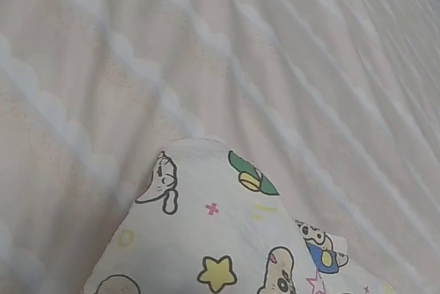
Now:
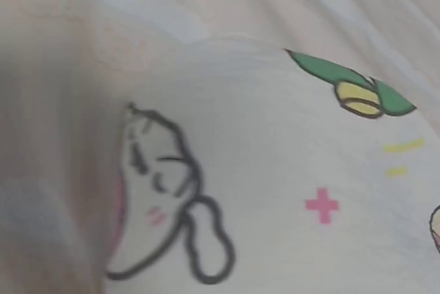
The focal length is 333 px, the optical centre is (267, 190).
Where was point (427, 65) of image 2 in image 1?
[349, 186]
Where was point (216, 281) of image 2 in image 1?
[168, 214]
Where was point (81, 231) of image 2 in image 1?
[121, 189]
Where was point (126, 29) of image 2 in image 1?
[167, 121]
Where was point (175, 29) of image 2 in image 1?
[187, 127]
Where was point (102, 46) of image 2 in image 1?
[155, 125]
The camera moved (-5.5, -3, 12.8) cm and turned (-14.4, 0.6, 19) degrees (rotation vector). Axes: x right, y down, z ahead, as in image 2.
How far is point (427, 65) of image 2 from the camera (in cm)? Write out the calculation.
Match in image 1: (349, 186)
Lens distortion: too large to triangulate
Estimated depth ≈ 23.1 cm
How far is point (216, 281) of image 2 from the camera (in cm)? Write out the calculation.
Match in image 1: (168, 214)
Lens distortion: small
Corrected for the turn = (168, 214) rotated by (14.4, -0.6, -19) degrees = (164, 163)
Parallax in y = 163 - 281 = -118 px
Pixels from centre = 163 - 190 = -27 px
Depth = (focal length * move down - pixels from centre * move ahead) / parallax = (333 * (-3) - (-27) * 12.8) / (-118) = (-999 - (-345.6)) / (-118) = -653.4 / (-118) = 5.5 cm
